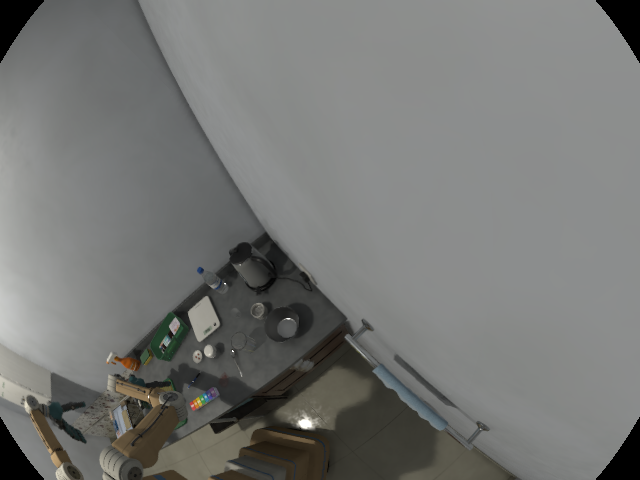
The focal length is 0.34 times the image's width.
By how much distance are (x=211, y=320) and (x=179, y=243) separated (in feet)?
1.364

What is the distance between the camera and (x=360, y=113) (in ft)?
0.373

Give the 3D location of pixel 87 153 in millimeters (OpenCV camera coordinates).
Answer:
(-825, -307, 419)

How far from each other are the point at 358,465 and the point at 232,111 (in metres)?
1.844

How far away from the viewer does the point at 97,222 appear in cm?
55.7

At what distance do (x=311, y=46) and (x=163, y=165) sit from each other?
0.843m

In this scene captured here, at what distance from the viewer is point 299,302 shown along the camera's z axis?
0.950 metres

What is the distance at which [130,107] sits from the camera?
460 mm

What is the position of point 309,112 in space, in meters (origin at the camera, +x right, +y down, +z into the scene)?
(-0.008, -0.099, 0.151)

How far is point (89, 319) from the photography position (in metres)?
0.644

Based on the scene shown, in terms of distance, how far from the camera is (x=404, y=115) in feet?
0.300

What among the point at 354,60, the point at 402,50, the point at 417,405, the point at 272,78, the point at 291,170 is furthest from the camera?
the point at 417,405

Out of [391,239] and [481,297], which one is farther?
[391,239]

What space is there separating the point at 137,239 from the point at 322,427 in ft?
5.162

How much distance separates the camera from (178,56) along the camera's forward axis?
0.308 metres

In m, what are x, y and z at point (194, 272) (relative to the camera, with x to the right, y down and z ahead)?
(-0.653, 0.169, 1.010)

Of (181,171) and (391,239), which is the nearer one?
(391,239)

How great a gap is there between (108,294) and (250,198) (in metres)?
0.885

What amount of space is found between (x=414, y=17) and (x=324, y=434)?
5.767ft

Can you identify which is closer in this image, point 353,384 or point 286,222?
point 286,222

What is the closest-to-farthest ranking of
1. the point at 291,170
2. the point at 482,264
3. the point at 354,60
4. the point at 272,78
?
the point at 354,60 < the point at 482,264 < the point at 272,78 < the point at 291,170

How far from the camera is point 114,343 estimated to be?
0.802 meters

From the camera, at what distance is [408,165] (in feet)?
0.373
